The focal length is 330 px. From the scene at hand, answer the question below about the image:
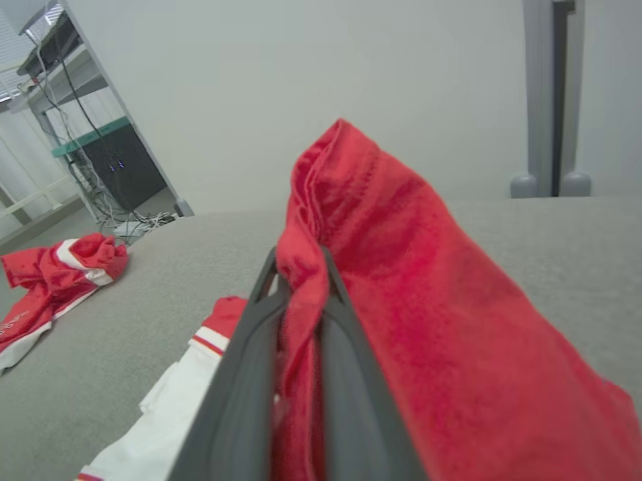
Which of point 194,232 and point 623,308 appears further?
point 194,232

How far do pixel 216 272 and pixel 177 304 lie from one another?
0.182 feet

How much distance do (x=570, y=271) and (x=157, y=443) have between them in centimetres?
29.5

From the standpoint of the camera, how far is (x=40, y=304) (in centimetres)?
40.6

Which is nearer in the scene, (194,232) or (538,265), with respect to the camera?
(538,265)

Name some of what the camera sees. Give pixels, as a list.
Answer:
- red fabric [412,280]

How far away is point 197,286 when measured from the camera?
0.352 meters

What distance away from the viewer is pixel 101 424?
22.8 cm

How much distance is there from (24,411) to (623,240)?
49.9 cm

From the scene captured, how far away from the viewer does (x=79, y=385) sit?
0.268m

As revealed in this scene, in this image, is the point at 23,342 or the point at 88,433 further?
the point at 23,342

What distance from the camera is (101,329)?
0.332m

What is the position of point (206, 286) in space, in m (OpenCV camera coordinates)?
(-0.123, 0.049, 0.346)

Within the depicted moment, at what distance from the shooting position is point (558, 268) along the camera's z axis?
0.762ft

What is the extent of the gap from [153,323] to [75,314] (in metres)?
0.150

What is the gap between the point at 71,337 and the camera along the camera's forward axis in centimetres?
33.7

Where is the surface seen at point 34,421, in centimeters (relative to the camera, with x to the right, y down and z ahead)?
(-23.6, 15.0, 24.9)

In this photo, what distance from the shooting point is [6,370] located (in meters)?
0.324
